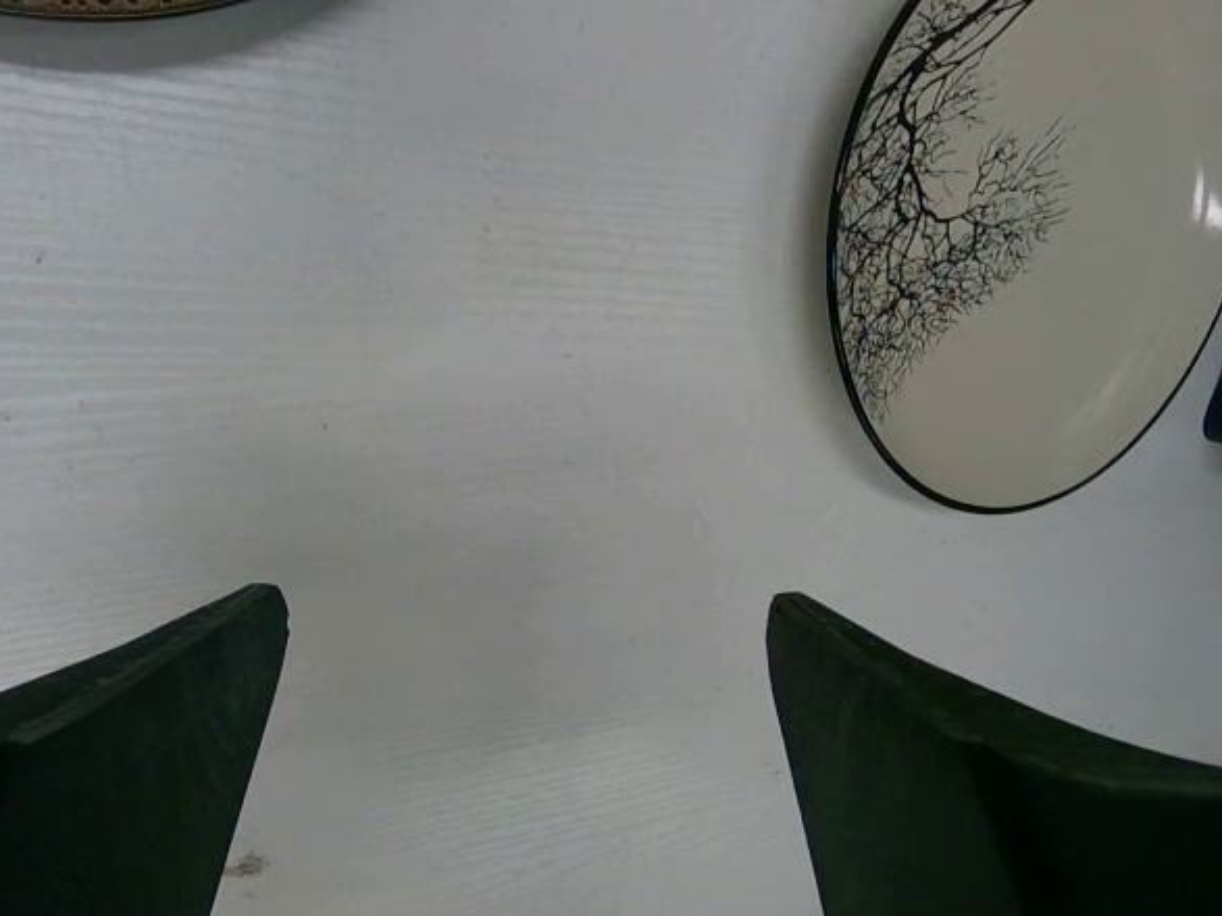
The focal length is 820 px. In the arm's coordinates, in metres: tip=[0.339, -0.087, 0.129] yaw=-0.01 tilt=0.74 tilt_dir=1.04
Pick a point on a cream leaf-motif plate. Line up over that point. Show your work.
Cream leaf-motif plate: at (1029, 219)
Where the gripper would land: (384, 482)
Error right in the image ≈ 0.243 m
Error up in the image ≈ 0.084 m
Image right, in the arm's axes = (cos(yaw), sin(yaw)) = (cos(-0.01), sin(-0.01)) = (1.000, -0.010)
Image up, in the arm's axes = (-sin(yaw), cos(yaw)) = (0.010, 1.000)
Move = error right × image right + error up × image up = 0.243 × (1.000, -0.010) + 0.084 × (0.010, 1.000) = (0.244, 0.082) m
Target = tip + move = (0.339, -0.087) + (0.244, 0.082) = (0.583, -0.005) m
Length of the move = √(0.244² + 0.082²) = 0.257 m
Lined up already (within 0.02 m)? 0.257 ≥ 0.02, so no
